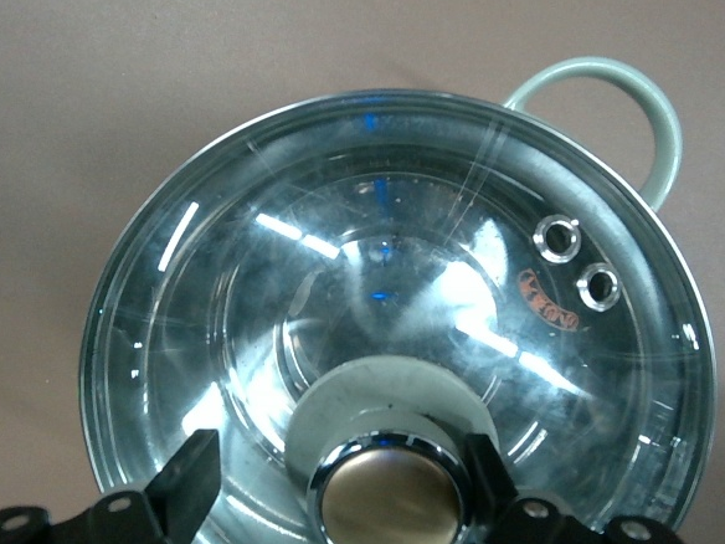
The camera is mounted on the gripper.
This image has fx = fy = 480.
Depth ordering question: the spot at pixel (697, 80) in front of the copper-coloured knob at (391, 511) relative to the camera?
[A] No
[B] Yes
A
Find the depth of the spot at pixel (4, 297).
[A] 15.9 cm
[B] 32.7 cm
B
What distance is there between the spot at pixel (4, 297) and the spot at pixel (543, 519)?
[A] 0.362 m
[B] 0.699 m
A
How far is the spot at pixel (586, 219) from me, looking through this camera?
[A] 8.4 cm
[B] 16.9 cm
B
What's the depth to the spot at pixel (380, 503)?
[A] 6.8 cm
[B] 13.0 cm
B
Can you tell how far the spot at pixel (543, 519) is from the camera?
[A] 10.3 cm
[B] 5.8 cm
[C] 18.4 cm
A
